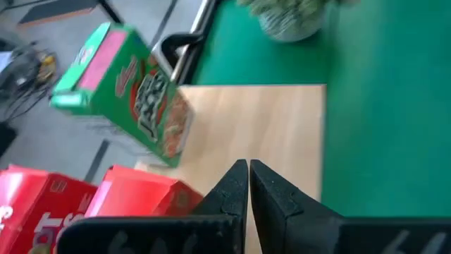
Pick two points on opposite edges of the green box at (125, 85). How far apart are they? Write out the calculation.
Physical size ≈ 12.5 cm
Endpoints: (76, 58), (190, 122)
Apparent size = √((190 − 76)² + (122 − 58)²) = 131 px
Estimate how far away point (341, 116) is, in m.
0.262
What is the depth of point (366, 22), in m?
0.317
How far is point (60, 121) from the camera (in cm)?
182.3
